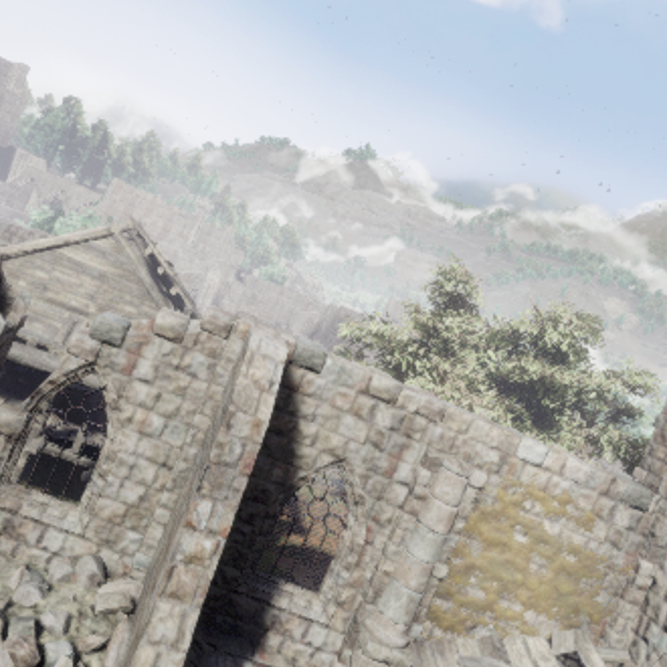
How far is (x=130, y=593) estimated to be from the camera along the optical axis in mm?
12211

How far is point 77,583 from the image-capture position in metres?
12.1

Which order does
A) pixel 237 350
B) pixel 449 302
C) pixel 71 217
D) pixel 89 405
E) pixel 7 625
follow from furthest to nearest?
pixel 71 217 > pixel 449 302 > pixel 89 405 > pixel 237 350 > pixel 7 625

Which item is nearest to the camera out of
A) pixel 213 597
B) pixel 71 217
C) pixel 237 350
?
pixel 237 350

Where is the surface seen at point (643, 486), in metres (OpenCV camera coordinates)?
(6.85, 3.31, 15.69)

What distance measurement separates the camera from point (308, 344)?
1317 cm

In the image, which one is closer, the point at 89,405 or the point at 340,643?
the point at 340,643

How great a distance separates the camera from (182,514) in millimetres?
10726

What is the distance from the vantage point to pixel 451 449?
13987mm

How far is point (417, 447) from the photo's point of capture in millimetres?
13850

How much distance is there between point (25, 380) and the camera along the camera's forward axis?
1973cm

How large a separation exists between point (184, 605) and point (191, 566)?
1.75 ft

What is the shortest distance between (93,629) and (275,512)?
3987mm

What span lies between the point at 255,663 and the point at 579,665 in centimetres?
656

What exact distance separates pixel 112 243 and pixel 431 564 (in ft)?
43.9

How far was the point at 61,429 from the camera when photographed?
19.6 metres

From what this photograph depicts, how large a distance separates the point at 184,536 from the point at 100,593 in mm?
3188

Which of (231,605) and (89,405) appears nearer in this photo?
(231,605)

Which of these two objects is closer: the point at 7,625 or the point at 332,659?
the point at 7,625

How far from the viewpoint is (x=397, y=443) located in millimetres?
13761

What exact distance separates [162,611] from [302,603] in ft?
16.1

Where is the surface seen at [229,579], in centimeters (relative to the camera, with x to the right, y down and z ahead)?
(-220, 492, 1358)

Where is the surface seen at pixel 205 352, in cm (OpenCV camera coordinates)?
(-260, 34, 1273)
